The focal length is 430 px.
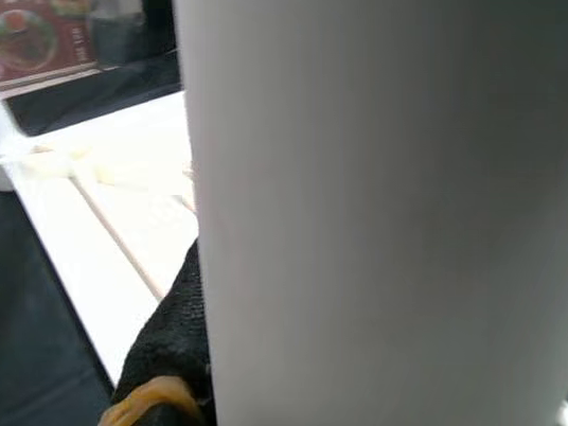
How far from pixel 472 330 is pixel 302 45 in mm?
37

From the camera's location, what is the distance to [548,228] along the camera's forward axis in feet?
0.141

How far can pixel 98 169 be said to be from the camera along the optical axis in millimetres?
311

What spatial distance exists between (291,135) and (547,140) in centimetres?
2.4

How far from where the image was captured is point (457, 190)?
4.1 cm

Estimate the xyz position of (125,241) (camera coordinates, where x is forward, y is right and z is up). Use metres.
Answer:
(0.256, -0.096, -0.017)

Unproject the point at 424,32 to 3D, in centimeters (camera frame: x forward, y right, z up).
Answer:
(3.5, 1.2, 1.5)

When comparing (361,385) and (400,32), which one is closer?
(400,32)

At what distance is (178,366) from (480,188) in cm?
4.7

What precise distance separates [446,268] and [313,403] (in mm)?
28

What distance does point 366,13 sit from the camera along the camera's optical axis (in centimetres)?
3.5

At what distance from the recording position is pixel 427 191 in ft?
0.136

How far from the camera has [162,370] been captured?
62 millimetres

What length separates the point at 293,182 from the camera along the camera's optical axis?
4.5 cm

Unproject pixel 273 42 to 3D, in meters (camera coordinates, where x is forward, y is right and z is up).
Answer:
(0.040, -0.001, 0.016)

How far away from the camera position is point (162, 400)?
6.0 cm

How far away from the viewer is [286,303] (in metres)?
0.053

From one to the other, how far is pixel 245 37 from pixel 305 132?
0.44 inches

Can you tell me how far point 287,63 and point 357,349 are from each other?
0.114ft
